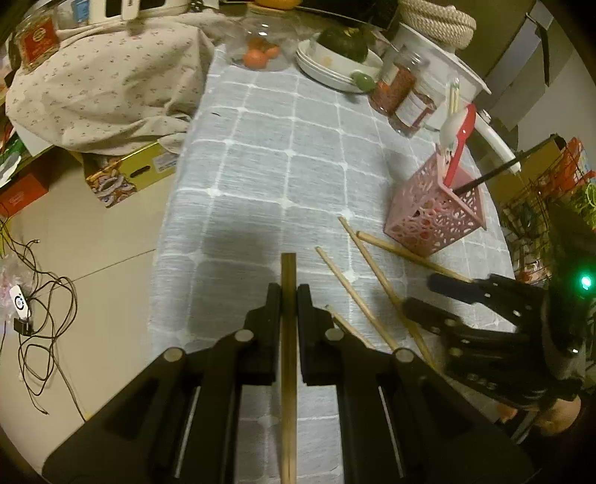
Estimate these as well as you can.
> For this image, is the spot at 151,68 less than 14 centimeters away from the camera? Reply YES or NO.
NO
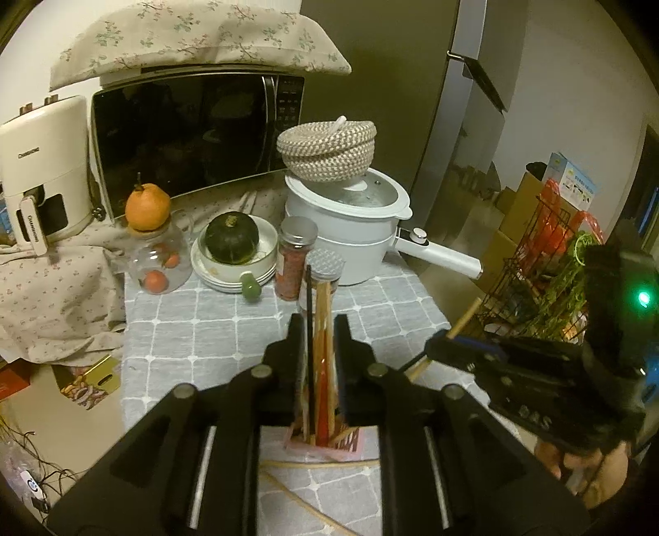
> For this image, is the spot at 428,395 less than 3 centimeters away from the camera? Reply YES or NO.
NO
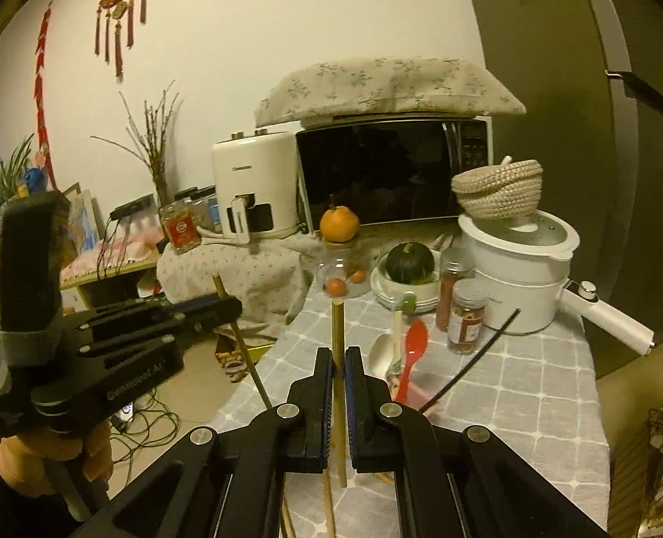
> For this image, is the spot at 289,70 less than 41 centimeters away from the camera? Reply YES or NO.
NO
